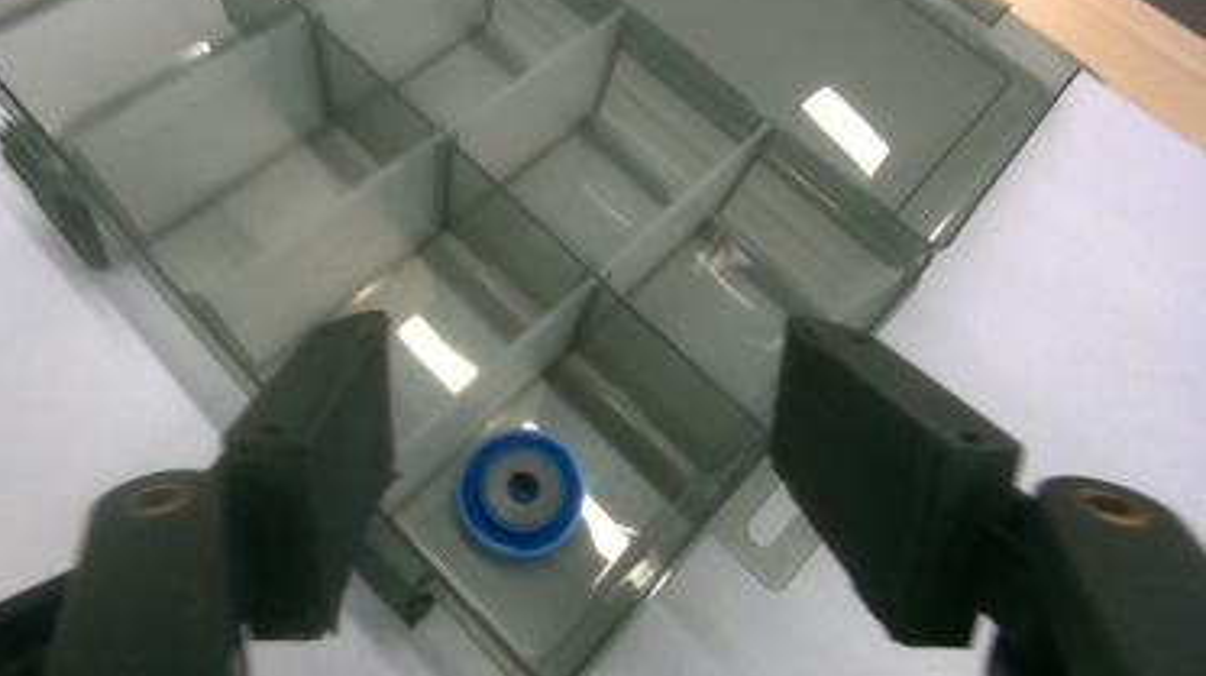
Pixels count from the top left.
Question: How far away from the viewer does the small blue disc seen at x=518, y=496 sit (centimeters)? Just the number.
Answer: 16.2

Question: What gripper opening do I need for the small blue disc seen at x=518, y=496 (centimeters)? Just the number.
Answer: 2.8

